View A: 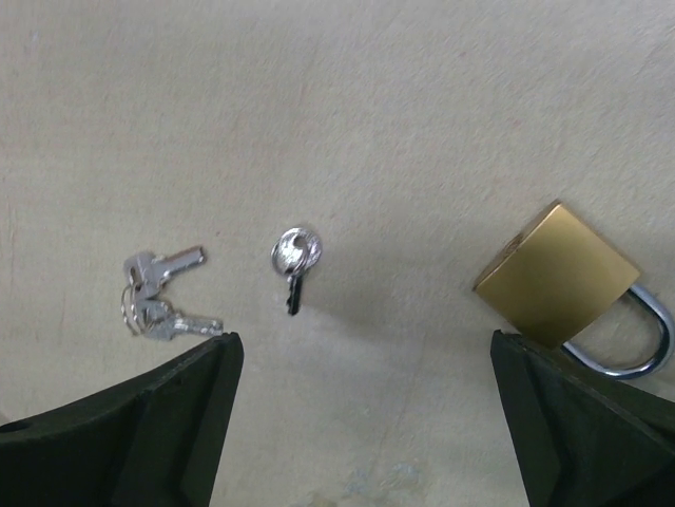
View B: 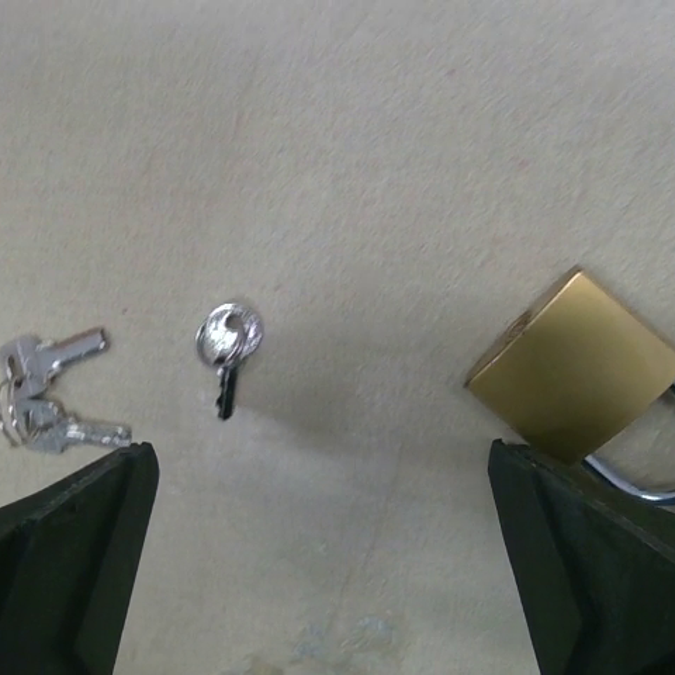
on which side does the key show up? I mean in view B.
left
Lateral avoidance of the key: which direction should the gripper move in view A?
right
